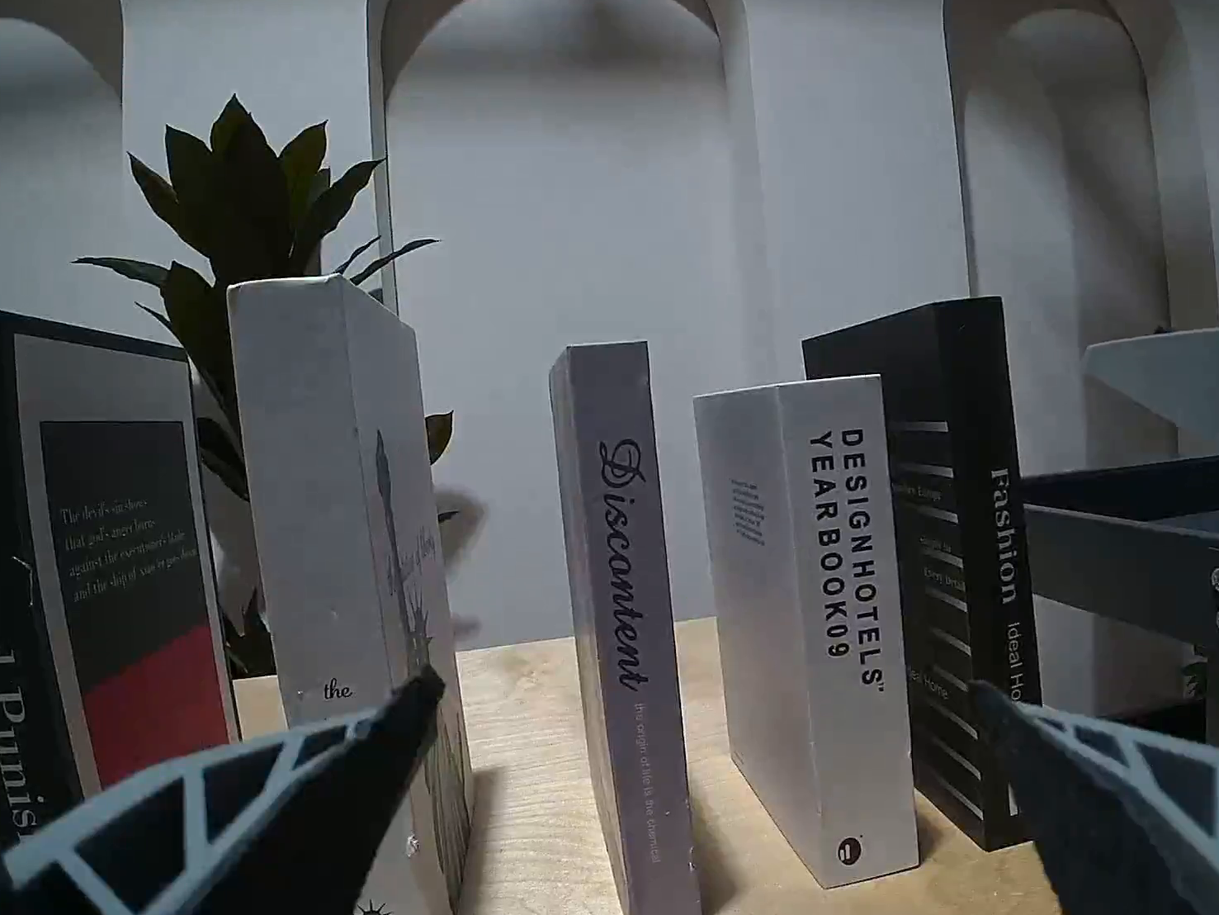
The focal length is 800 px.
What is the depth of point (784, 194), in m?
1.730
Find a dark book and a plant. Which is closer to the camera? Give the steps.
Dark book: at (942, 365), depth ≈ 33.7 cm
Plant: at (252, 206), depth ≈ 119.9 cm
Comparison: 33.7 < 119.9
Closer to the camera: dark book
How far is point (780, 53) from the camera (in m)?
1.711
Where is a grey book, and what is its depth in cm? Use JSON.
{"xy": [597, 381], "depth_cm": 29.5}
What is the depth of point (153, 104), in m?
1.389
